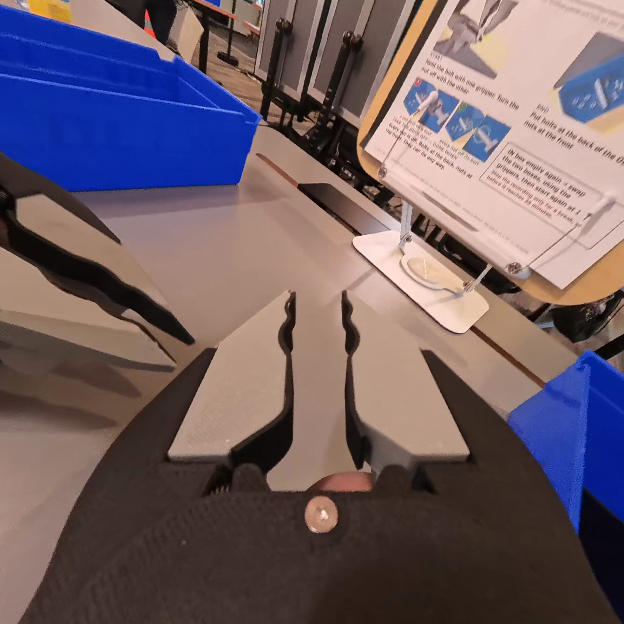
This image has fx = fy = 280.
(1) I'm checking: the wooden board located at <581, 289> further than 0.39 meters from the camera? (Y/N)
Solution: N
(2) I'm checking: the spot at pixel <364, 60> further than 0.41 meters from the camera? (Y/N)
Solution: Y
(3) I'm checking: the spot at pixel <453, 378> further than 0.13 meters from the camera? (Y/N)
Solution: N
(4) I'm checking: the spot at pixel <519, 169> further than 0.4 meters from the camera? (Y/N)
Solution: N
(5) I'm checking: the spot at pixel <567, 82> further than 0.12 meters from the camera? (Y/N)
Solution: Y
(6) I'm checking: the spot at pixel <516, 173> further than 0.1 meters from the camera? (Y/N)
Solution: Y
